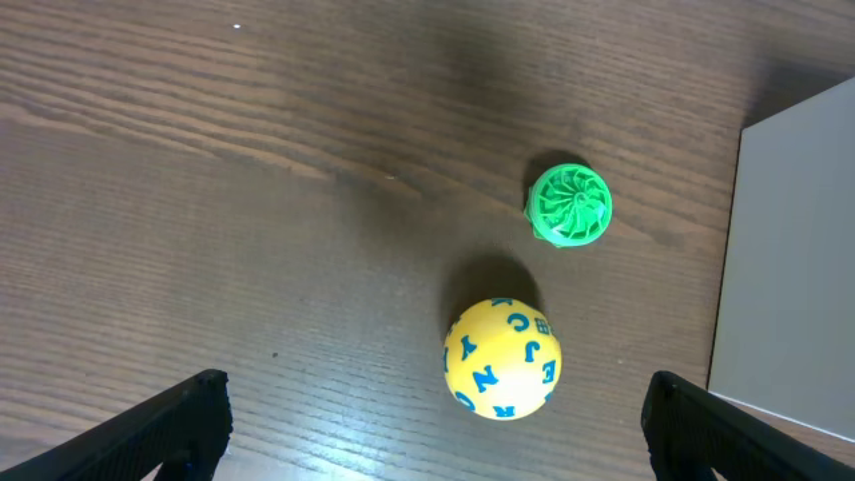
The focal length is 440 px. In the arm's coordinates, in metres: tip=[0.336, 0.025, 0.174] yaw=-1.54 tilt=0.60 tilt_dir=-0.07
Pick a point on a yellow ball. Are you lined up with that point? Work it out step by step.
Yellow ball: at (502, 348)
Where the gripper would land if it went straight down: (407, 335)
Offset right in the picture ≈ 0.047 m
Offset up in the picture ≈ -0.001 m
Picture right, in the arm's axes = (cos(yaw), sin(yaw)) = (cos(-1.54), sin(-1.54)) = (0.031, -1.000)
Picture up, in the arm's axes = (-sin(yaw), cos(yaw)) = (1.000, 0.031)
Move = offset right × picture right + offset up × picture up = 0.047 × (0.031, -1.000) + (-0.001) × (1.000, 0.031) = (0.000, -0.047) m
Target = tip + move = (0.336, 0.025) + (0.000, -0.047) = (0.336, -0.022) m
Length of the move = √(0.000² + (-0.047)²) = 0.047 m
Lined up (within 0.02 m)? 0.047 ≥ 0.02, so no
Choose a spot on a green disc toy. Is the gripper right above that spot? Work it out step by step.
Green disc toy: at (568, 207)
Where the gripper would land if it went straight down: (407, 335)
Offset right in the picture ≈ 0.095 m
Offset up in the picture ≈ 0.079 m
Picture right, in the arm's axes = (cos(yaw), sin(yaw)) = (cos(-1.54), sin(-1.54)) = (0.031, -1.000)
Picture up, in the arm's axes = (-sin(yaw), cos(yaw)) = (1.000, 0.031)
Move = offset right × picture right + offset up × picture up = 0.095 × (0.031, -1.000) + 0.079 × (1.000, 0.031) = (0.082, -0.093) m
Target = tip + move = (0.336, 0.025) + (0.082, -0.093) = (0.418, -0.068) m
Length of the move = √(0.082² + (-0.093)²) = 0.124 m
Lined up (within 0.02 m)? 0.124 ≥ 0.02, so no
